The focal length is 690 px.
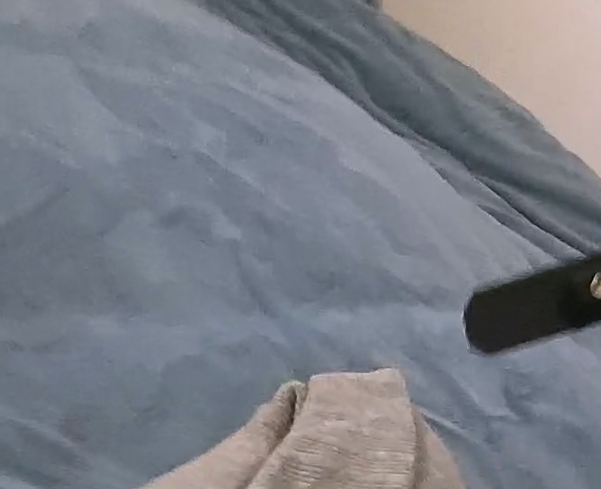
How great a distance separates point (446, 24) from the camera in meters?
1.362

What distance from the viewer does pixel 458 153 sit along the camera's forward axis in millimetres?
1022

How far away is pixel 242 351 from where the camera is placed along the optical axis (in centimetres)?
31.2

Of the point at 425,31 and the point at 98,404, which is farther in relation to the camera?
the point at 425,31

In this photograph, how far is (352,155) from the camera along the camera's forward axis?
0.520 metres

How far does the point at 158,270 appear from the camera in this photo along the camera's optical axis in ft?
1.093

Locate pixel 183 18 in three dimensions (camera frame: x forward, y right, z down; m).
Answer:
(0.655, -0.110, -0.228)

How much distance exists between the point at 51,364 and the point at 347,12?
1116 mm

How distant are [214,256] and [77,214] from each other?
7.6 cm

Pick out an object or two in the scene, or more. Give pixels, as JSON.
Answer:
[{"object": "grey garment", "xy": [327, 467]}]

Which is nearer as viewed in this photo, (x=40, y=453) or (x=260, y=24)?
(x=40, y=453)

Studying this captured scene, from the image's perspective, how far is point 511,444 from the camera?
0.326 meters

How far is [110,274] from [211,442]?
100mm

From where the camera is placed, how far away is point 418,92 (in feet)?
3.563

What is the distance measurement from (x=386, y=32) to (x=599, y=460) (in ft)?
3.240

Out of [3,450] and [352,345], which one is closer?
[3,450]

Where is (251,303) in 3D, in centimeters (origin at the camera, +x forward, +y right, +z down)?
(34.4, -2.5, 2.9)

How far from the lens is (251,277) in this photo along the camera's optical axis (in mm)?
361
